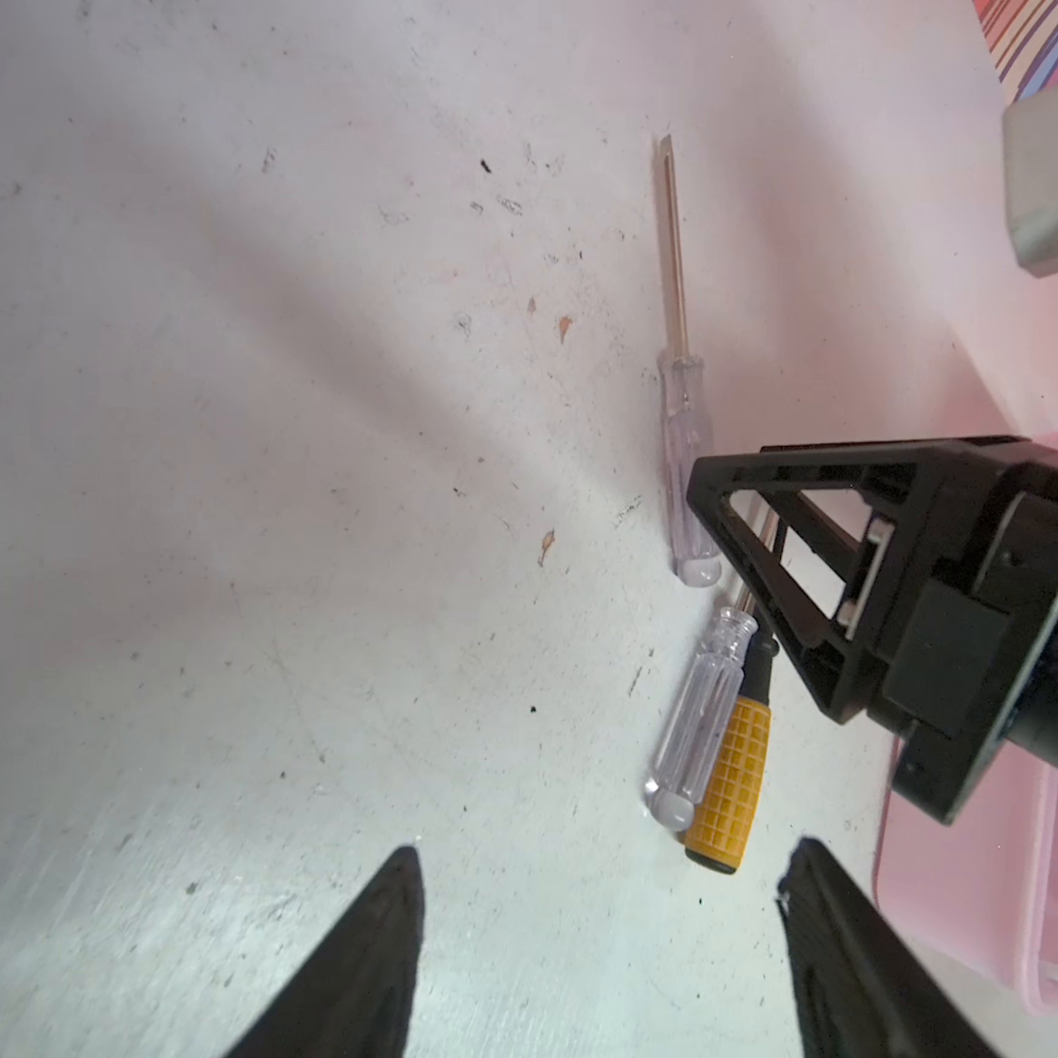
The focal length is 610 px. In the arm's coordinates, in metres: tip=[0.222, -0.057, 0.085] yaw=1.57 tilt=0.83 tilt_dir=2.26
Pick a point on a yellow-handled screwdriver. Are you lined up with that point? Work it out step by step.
Yellow-handled screwdriver: at (733, 773)
Going straight down, the gripper lands at: (390, 757)
Error right in the picture ≈ 0.115 m
Error up in the picture ≈ -0.024 m
Picture right, in the arm's axes = (cos(yaw), sin(yaw)) = (cos(1.57), sin(1.57)) = (0.001, 1.000)
Picture up, in the arm's axes = (-sin(yaw), cos(yaw)) = (-1.000, 0.001)
Move = error right * picture right + error up * picture up = 0.115 * (0.001, 1.000) + (-0.024) * (-1.000, 0.001) = (0.024, 0.115) m
Goal = tip + move = (0.222, -0.057) + (0.024, 0.115) = (0.246, 0.058) m
Distance to move = sqrt(0.024^2 + 0.115^2) = 0.117 m
Lined up (within 0.02 m)? 0.117 >= 0.02, so no
